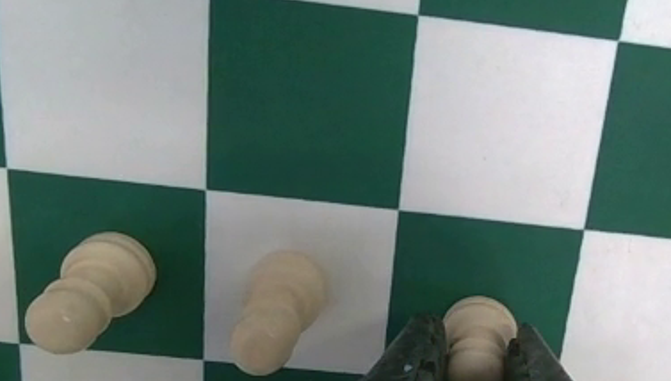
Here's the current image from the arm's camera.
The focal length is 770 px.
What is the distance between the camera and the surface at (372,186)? around 0.150 meters
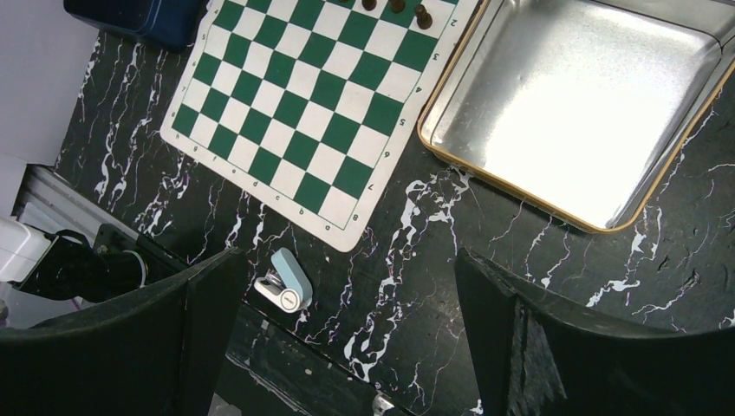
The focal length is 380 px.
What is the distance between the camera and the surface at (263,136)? around 0.454 meters
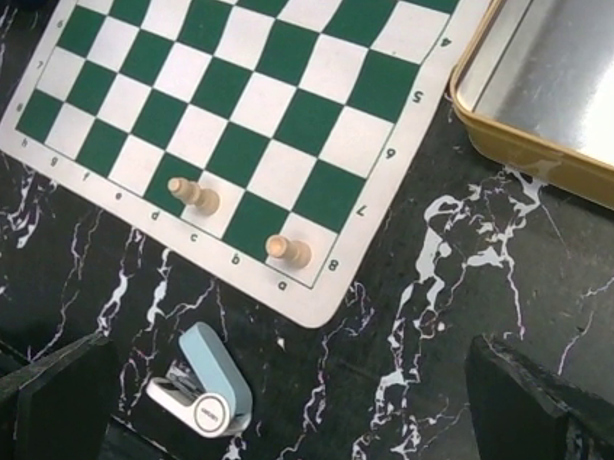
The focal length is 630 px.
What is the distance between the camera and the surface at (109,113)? around 0.477 meters
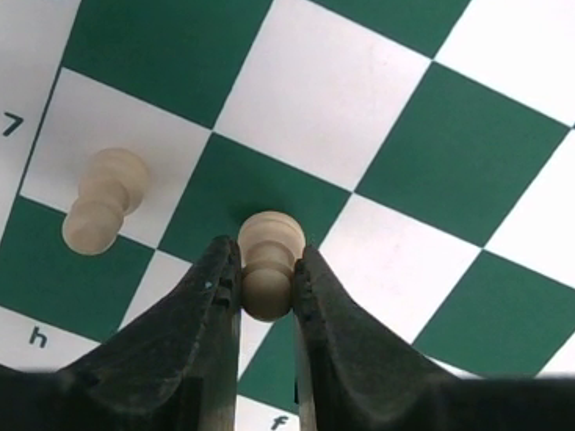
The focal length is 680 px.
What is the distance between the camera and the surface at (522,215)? around 0.167 meters
